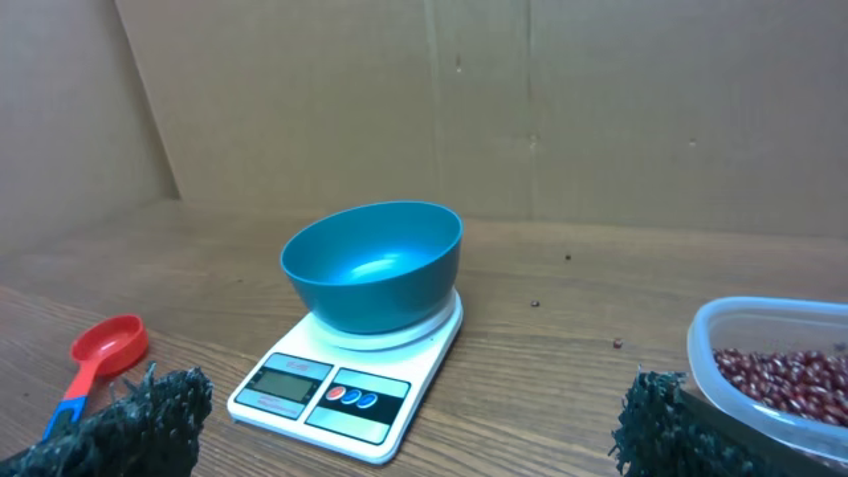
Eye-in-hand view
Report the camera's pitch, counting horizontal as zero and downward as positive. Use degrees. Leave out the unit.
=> 25
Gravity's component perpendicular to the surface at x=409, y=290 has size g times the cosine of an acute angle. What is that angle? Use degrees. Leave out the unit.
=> 76
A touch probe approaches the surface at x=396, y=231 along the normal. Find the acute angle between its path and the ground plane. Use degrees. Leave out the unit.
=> 18
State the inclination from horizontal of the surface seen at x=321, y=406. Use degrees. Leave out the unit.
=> 8
